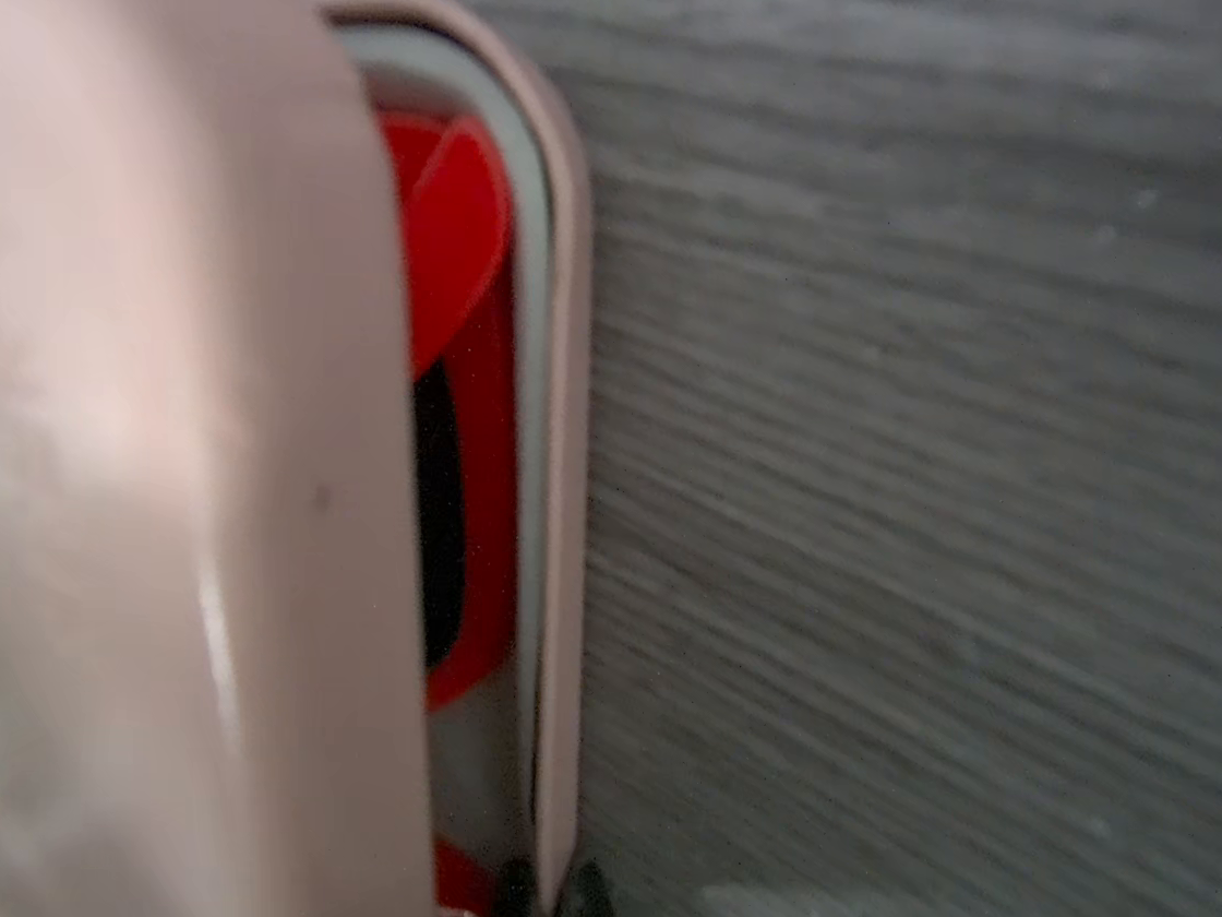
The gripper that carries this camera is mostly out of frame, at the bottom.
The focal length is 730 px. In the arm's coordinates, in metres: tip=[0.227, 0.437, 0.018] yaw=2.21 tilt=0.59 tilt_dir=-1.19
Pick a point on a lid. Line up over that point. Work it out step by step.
Lid: at (68, 443)
Spot straight below the gripper: (584, 887)
Error right in the picture ≈ -0.016 m
Error up in the picture ≈ 0.064 m
Picture right, in the arm's axes = (cos(yaw), sin(yaw)) = (cos(2.21), sin(2.21)) = (-0.597, 0.803)
Picture up, in the arm's axes = (-sin(yaw), cos(yaw)) = (-0.803, -0.597)
Move = error right × picture right + error up × picture up = -0.016 × (-0.597, 0.803) + 0.064 × (-0.803, -0.597) = (-0.042, -0.051) m
Target = tip + move = (0.227, 0.437) + (-0.042, -0.051) = (0.185, 0.386) m
Length of the move = √((-0.042)² + (-0.051)²) = 0.066 m
Lined up before moving (within 0.02 m)? 0.066 ≥ 0.02, so no
